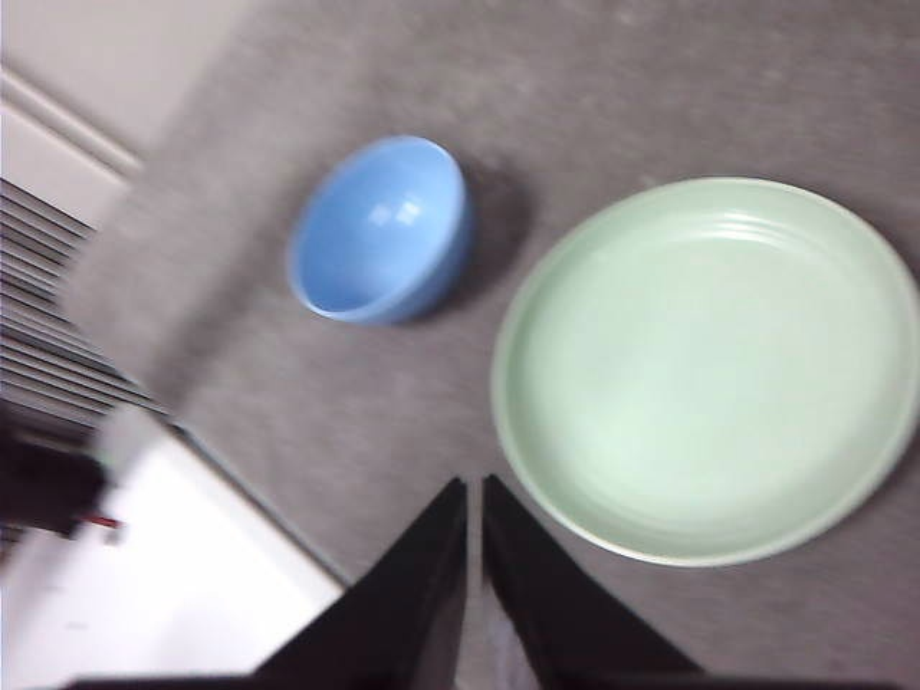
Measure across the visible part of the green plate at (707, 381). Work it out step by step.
True span ≈ 19.5 cm
Opposite edges: (705, 178), (705, 564)
Span in the image = 564 - 178 = 386 px
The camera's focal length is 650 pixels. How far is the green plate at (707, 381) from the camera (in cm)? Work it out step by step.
Distance = focal length × true span / span in the image = 650 × 19.5 / 386 = 32.8 cm
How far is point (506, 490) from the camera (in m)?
0.12
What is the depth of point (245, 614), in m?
0.41
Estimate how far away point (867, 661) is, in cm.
25.6
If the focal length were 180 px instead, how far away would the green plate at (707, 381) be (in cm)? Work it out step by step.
Distance = focal length × true span / span in the image = 180 × 19.5 / 386 = 9.1 cm
